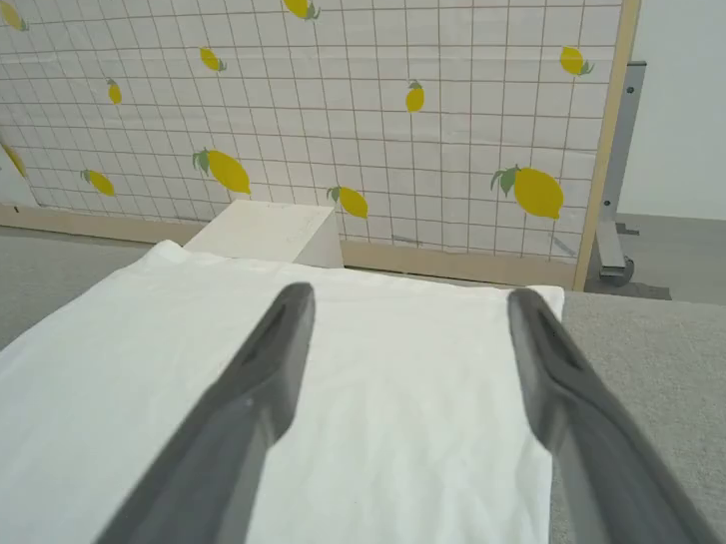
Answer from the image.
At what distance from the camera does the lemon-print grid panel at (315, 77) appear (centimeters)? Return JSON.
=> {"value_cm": 81.6}
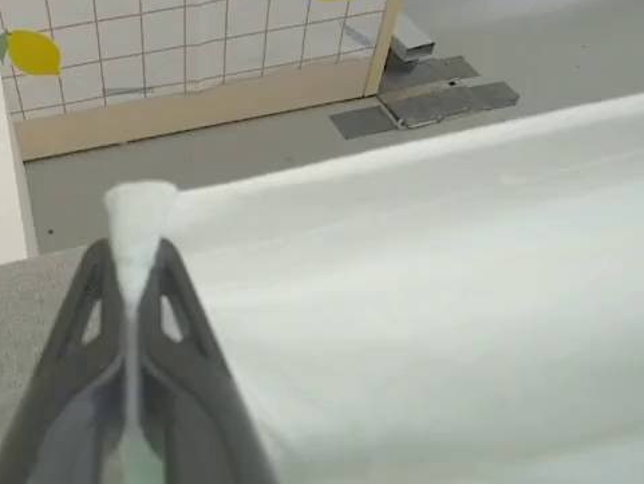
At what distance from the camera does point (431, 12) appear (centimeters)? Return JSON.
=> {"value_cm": 109.7}
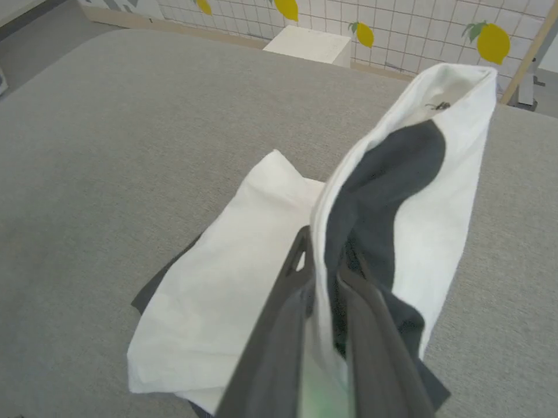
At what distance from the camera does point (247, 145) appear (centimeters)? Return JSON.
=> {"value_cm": 31.8}
